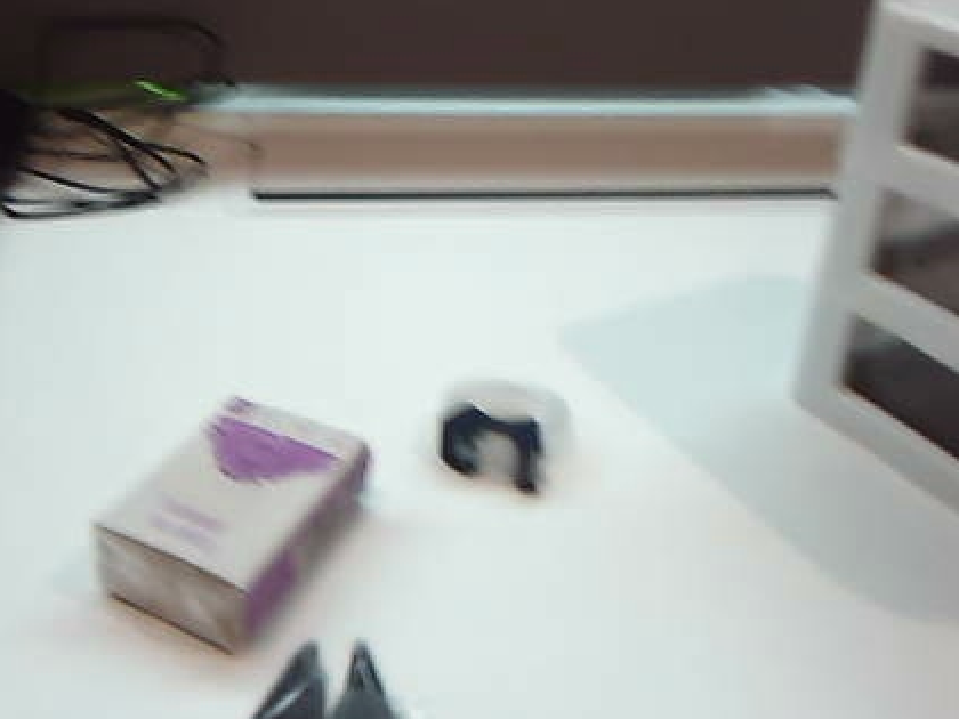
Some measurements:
> In the real world, how wide is the white-and-purple box? A rough figure will do. Spell it out.
eight centimetres
